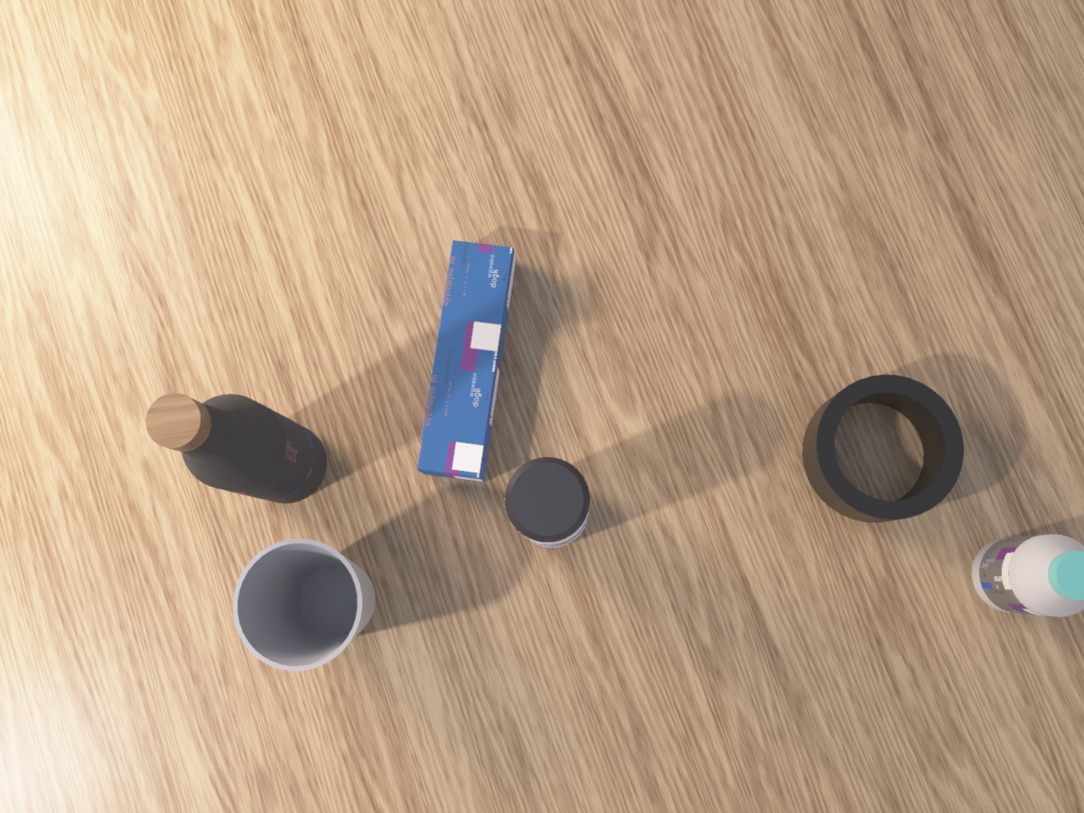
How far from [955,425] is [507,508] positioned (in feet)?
1.058

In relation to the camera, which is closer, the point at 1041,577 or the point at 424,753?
the point at 1041,577

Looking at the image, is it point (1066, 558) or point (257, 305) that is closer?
point (1066, 558)

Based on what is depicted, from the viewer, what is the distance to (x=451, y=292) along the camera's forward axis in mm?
788

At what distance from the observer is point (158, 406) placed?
584 millimetres

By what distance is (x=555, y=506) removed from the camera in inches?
26.19

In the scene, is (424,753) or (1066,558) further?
(424,753)

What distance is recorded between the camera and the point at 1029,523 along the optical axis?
2.577 feet

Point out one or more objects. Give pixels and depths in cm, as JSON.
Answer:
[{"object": "can", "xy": [547, 501], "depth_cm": 66.6}]

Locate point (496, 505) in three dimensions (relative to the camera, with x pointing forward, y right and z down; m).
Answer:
(0.801, -0.034, 0.073)

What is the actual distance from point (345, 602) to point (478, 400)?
0.583ft

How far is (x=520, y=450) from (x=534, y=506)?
5.67 inches

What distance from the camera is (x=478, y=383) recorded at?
30.60 inches

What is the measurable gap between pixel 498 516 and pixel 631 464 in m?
0.106

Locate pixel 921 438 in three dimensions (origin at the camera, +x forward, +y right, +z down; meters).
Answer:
(0.794, 0.279, 0.024)

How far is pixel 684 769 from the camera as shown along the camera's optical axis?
768 millimetres

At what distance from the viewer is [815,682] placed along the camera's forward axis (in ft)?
2.538

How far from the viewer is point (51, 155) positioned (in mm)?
855
